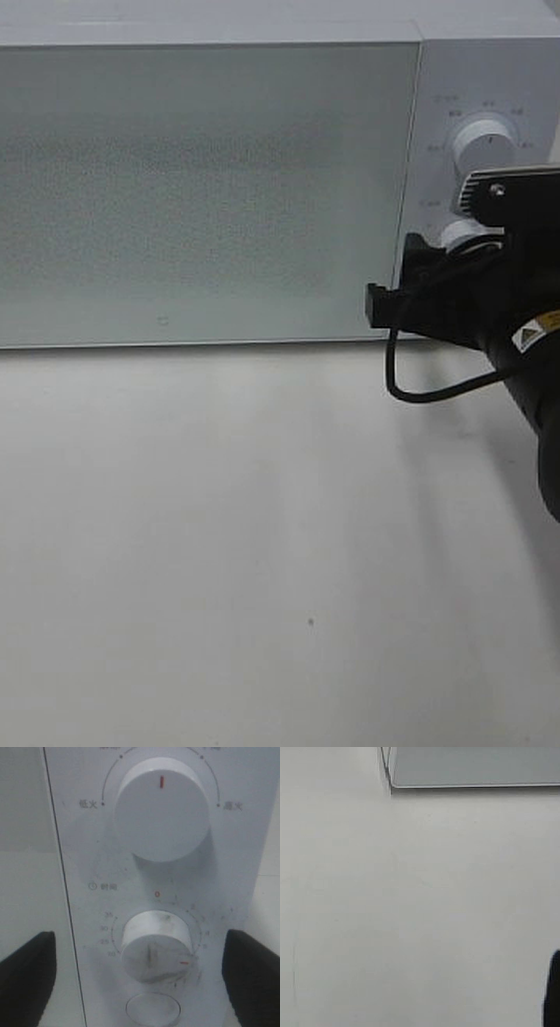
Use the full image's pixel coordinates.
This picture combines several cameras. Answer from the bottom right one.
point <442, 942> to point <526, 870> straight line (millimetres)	122
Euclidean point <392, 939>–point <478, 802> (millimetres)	203
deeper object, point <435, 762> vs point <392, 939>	point <435, 762>
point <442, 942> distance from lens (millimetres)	446
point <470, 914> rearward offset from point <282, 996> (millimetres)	78
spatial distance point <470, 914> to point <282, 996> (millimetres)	181
